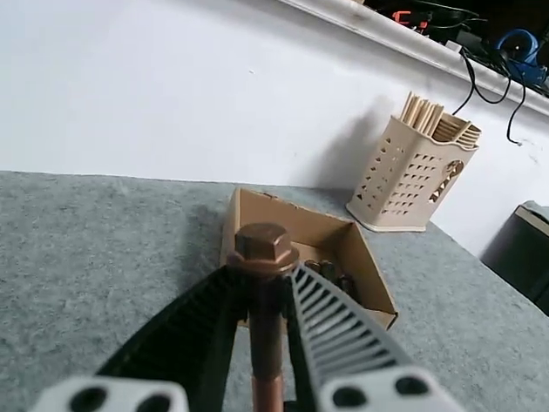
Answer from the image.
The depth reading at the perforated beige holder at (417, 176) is fifty-six centimetres.
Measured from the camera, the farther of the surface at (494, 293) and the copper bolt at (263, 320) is the surface at (494, 293).
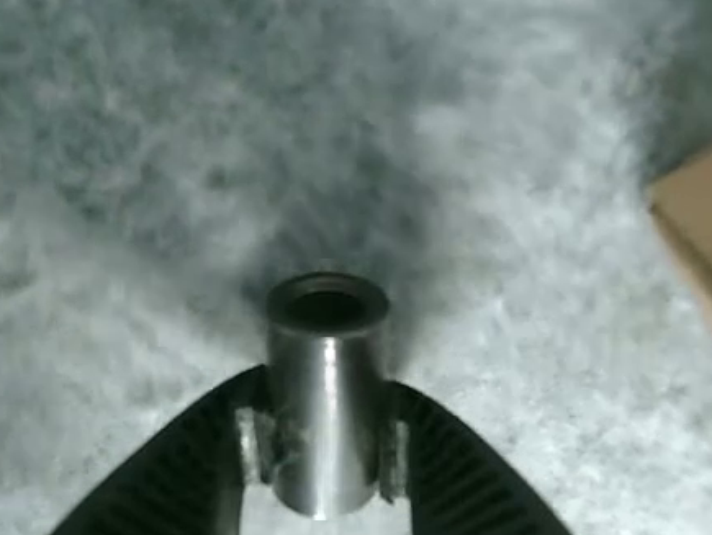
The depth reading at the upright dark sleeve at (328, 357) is ten centimetres.
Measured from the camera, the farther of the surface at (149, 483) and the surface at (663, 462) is the surface at (663, 462).
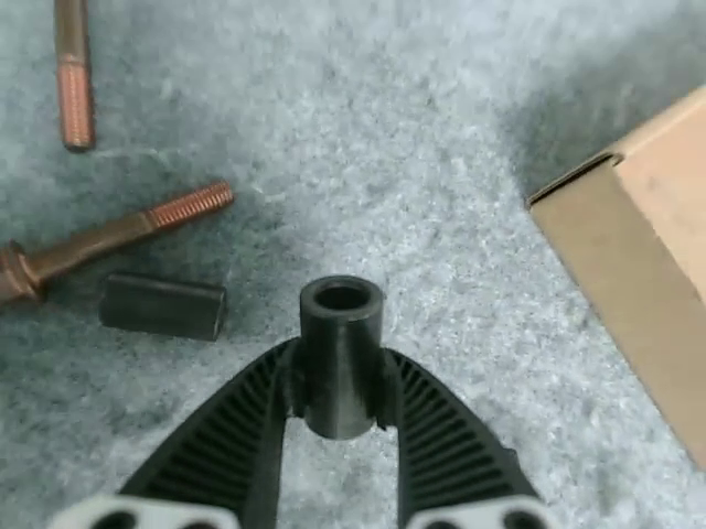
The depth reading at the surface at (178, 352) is sixteen centimetres.
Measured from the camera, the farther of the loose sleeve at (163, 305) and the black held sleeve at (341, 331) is the loose sleeve.
